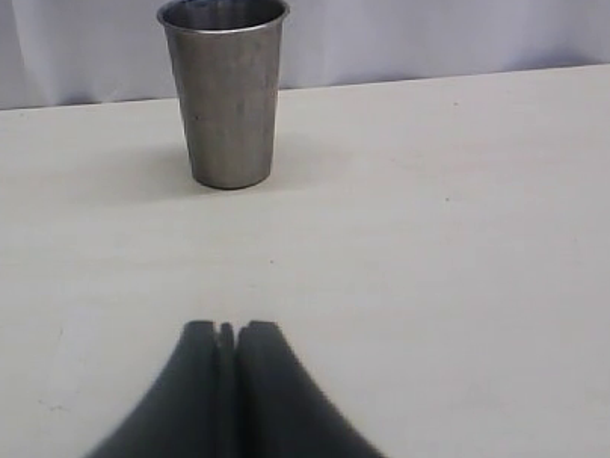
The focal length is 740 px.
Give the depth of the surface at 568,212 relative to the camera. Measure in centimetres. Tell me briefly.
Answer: The surface at 568,212 is at a depth of 51.6 cm.
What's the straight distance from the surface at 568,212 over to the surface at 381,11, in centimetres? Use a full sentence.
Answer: The direct distance between the surface at 568,212 and the surface at 381,11 works out to 26.8 cm.
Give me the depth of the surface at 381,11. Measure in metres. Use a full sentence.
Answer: The z-distance from the camera to the surface at 381,11 is 0.678 m.
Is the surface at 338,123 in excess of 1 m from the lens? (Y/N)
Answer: N.
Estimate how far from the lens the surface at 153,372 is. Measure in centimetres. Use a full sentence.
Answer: From the viewpoint of this photo, the surface at 153,372 is 38.8 cm away.
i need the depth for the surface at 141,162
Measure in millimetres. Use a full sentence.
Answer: Seen from the camera, the surface at 141,162 lies at a depth of 586 mm.
